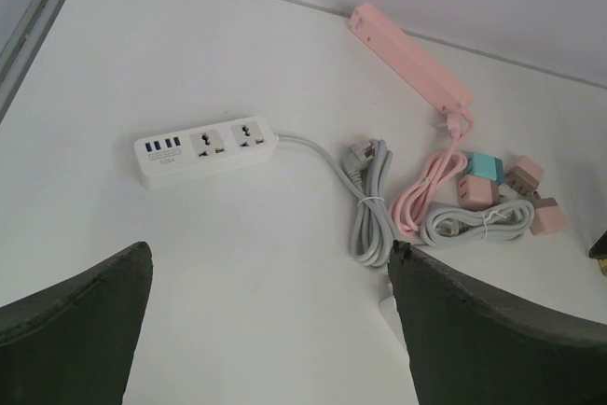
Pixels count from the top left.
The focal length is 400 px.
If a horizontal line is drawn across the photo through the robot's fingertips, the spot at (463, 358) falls below it.
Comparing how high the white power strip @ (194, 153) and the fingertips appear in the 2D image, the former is higher.
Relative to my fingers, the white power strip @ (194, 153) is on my left.
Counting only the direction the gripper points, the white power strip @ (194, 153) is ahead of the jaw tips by 24 centimetres.
